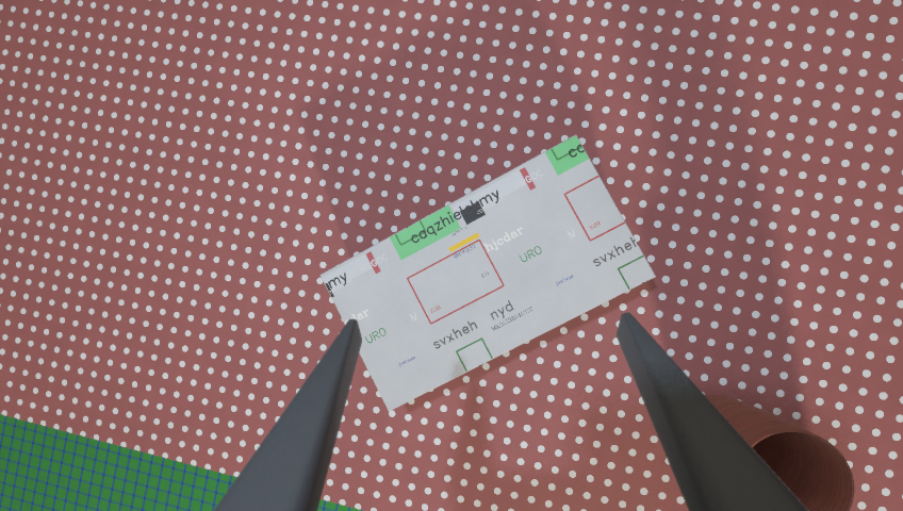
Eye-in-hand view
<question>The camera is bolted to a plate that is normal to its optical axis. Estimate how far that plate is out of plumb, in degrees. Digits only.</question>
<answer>84</answer>
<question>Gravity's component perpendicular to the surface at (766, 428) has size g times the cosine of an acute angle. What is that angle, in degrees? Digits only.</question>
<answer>89</answer>
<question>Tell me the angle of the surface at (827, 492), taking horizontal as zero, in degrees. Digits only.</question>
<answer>88</answer>
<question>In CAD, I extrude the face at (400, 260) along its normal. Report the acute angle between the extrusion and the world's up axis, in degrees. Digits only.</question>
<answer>0</answer>
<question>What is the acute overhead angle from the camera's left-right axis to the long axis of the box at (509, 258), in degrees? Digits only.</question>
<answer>28</answer>
